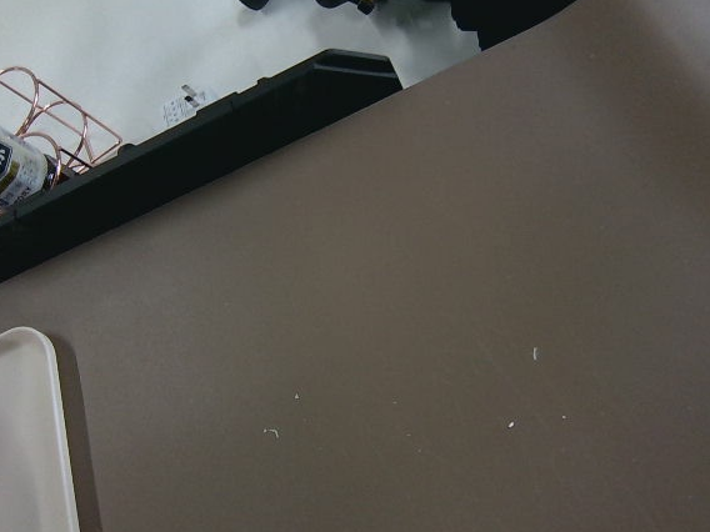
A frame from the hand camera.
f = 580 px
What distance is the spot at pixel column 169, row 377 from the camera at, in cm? About 39.9 cm.
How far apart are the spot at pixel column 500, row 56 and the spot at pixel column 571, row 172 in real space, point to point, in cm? Close to 9.8 cm.
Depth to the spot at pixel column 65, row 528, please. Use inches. That's 15.2 in.
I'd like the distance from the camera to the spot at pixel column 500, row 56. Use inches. About 15.2 in.
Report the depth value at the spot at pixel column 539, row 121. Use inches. 14.3 in, roughly.
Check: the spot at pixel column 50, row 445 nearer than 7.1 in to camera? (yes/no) no
